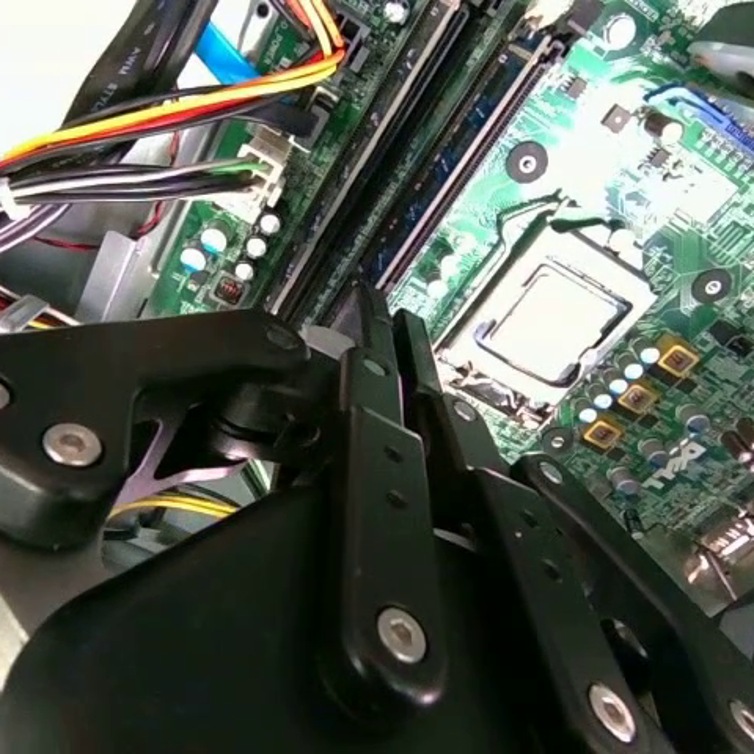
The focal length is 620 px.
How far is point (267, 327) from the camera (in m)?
0.115
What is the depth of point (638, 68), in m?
0.165
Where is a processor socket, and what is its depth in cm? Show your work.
Pixel: (561, 302)
Edge pixels: (481, 394), (605, 248)
Apparent size = √((605 - 481)² + (394 - 248)²) = 192 px
Real size ≈ 6.3 cm
Depth = focal length × real size / apparent size = 620 × 6.3 / 192 = 20.3 cm
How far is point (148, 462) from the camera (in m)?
0.096
